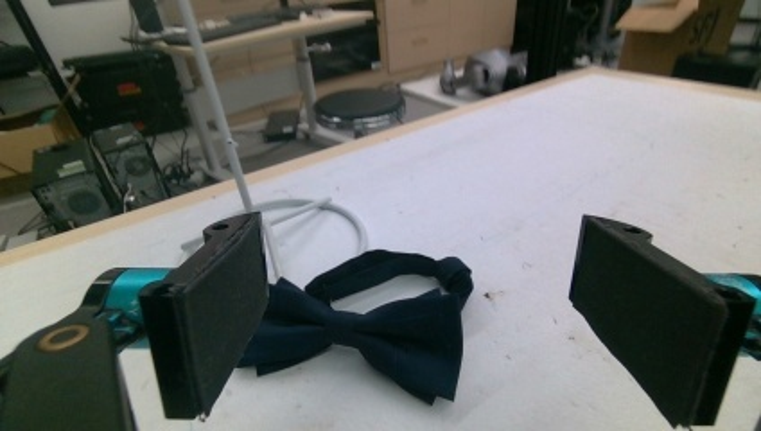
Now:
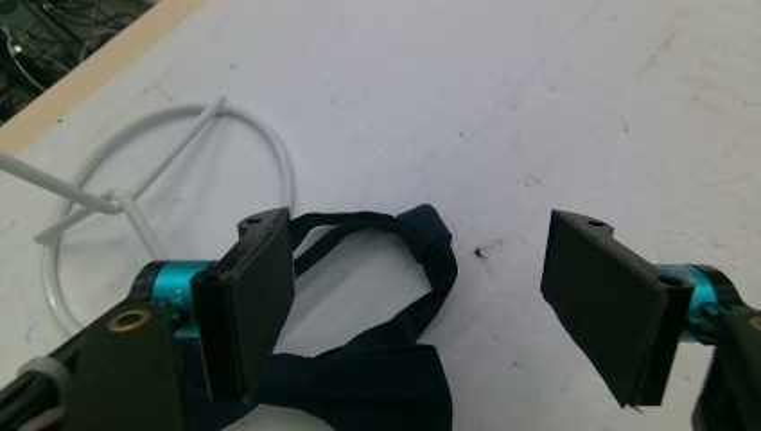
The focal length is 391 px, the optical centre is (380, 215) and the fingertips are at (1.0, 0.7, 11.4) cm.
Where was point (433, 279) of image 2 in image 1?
[455, 291]
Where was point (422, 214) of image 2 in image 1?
[452, 260]
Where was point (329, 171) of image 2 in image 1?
[391, 244]
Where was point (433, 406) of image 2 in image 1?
[445, 349]
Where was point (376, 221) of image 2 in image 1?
[421, 262]
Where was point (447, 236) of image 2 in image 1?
[468, 270]
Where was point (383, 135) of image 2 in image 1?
[430, 232]
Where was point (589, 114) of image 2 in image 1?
[565, 239]
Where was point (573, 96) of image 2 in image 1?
[555, 230]
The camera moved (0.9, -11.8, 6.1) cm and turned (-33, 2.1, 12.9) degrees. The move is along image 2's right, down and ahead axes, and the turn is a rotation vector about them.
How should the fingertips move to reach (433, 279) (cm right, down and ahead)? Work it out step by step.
Same point in image 1: (455, 291)
Lens distortion: small
Without the rotation = (455, 291) rotated by (33, -2.1, -12.9) degrees = (434, 40)
Disparity in y = 40 - 279 = -239 px
Pixels from centre = 40 - 215 = -175 px
Depth = (focal length × move down - pixels from centre × move ahead) / disparity = (391 × (-11.8) - (-175) × 6.1) / (-239) = (-4613.8 - (-1067.5)) / (-239) = -3546.3 / (-239) = 14.8 cm
Right of the camera = (x - centre x) × depth / focal length = (433 - 380) × 14.8 / 391 = 2.0 cm
Down from the camera = (y - centre y) × depth / focal length = (279 - 215) × 14.8 / 391 = 2.4 cm
From the fingertips = (right, down, depth) - fingertips = (2.0, 2.4, 14.8) - (1.0, 0.7, 11.4) = (1.0, 1.7, 3.4) cm
If I closed now, would that point be between the fingertips? no
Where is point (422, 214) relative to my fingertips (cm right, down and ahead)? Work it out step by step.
Same point in image 1: (452, 260)
Lens distortion: small
Without the rotation = (452, 260) rotated by (33, -2.1, -12.9) degrees = (426, 4)
Disparity in y = 4 - 214 = -210 px
Pixels from centre = 4 - 215 = -211 px
Depth = (focal length × move down - pixels from centre × move ahead) / disparity = (391 × (-11.8) - (-211) × 6.1) / (-210) = (-4613.8 - (-1287.1)) / (-210) = -3326.7 / (-210) = 15.8 cm
Right of the camera = (x - centre x) × depth / focal length = (422 - 380) × 15.8 / 391 = 1.7 cm
Down from the camera = (y - centre y) × depth / focal length = (214 - 215) × 15.8 / 391 = 0.0 cm
From the fingertips = (right, down, depth) - fingertips = (1.7, 0.0, 15.8) - (1.0, 0.7, 11.4) = (0.7, -0.7, 4.4) cm
If I closed now, would that point be between the fingertips? no
